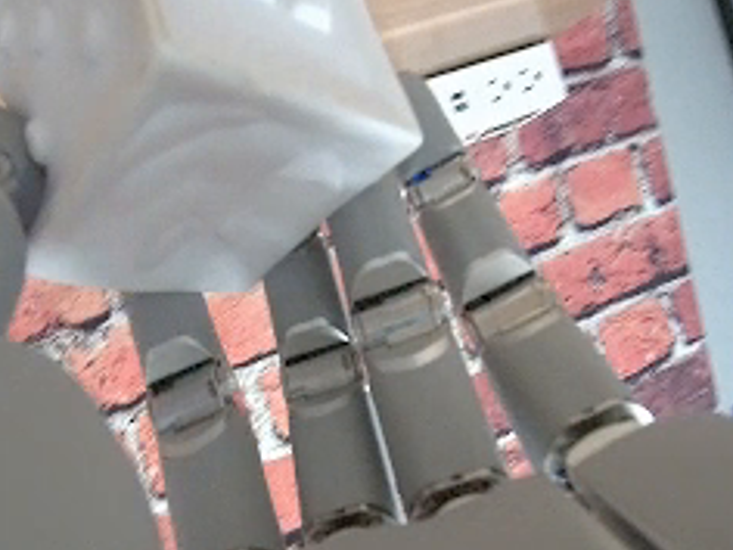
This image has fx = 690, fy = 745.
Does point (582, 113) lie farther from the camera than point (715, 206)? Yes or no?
no

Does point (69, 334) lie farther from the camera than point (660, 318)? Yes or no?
no

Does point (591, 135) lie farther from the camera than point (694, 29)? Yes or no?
no

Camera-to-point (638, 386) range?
I'd say 28.2 inches.

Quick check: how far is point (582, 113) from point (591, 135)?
roughly 0.8 inches

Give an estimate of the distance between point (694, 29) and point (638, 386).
I get 49.5 inches.

